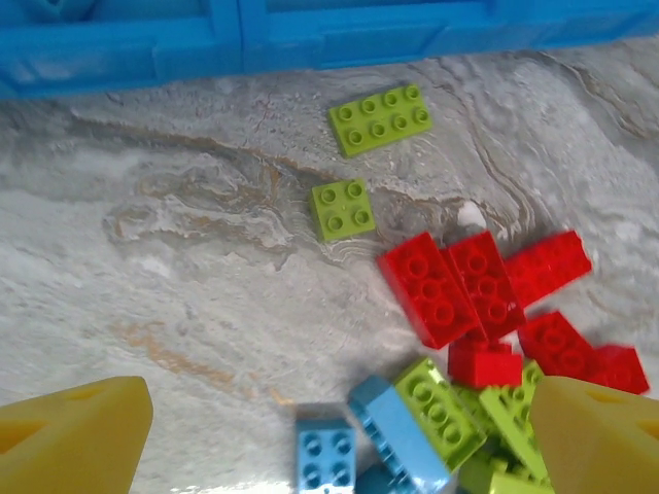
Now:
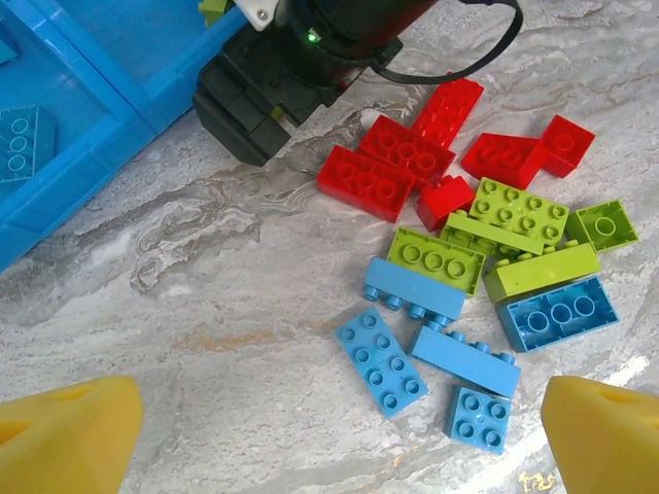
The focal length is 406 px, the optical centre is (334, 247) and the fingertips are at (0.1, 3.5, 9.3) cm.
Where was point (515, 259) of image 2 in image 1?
[512, 468]
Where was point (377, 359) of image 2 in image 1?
[325, 489]
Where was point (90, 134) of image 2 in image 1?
[164, 26]
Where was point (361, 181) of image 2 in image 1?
[425, 288]
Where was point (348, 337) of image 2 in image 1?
[312, 448]
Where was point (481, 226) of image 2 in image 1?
[504, 416]
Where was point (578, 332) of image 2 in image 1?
out of view
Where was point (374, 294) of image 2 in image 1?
[365, 421]
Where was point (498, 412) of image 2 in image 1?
out of view
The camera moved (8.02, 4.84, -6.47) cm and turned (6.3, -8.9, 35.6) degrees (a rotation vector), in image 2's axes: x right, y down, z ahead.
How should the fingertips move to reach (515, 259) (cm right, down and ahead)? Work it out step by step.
Same point in image 1: (512, 468)
Lens distortion: small
With the camera's turn undone = (512, 468) rotated by (-6.3, 8.9, -35.6) degrees = (734, 360)
Parallax in x = 734 - 515 = 219 px
Pixels from centre = 734 - 334 = 400 px
Depth = (focal length · move right - pixels from centre · move ahead) / parallax = (406 · 8.02 - 400 · (-6.47)) / 219 = (3256.12 - (-2588)) / 219 = 5844.12 / 219 = 26.7 cm
Right of the camera = (x - centre x) · depth / focal length = (515 - 334) · 26.7 / 406 = 11.9 cm
Down from the camera = (y - centre y) · depth / focal length = (259 - 247) · 26.7 / 406 = 0.8 cm
Offset = (right, down, depth) - fingertips = (11.9, 0.8, 26.7) - (0.1, 3.5, 9.3) = (11.8, -2.7, 17.4) cm
Between the fingers? no
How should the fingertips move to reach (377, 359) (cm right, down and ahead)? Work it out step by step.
Same point in image 1: (325, 489)
Lens distortion: small
With the camera's turn undone = (325, 489) rotated by (-6.3, 8.9, -35.6) degrees = (560, 496)
Parallax in x = 560 - 377 = 183 px
Pixels from centre = 560 - 334 = 226 px
Depth = (focal length · move right - pixels from centre · move ahead) / parallax = (406 · 8.02 - 226 · (-6.47)) / 183 = (3256.12 - (-1462.22)) / 183 = 4718.34 / 183 = 25.8 cm
Right of the camera = (x - centre x) · depth / focal length = (377 - 334) · 25.8 / 406 = 2.7 cm
Down from the camera = (y - centre y) · depth / focal length = (359 - 247) · 25.8 / 406 = 7.1 cm
Offset = (right, down, depth) - fingertips = (2.7, 7.1, 25.8) - (0.1, 3.5, 9.3) = (2.6, 3.6, 16.5) cm
Between the fingers? no
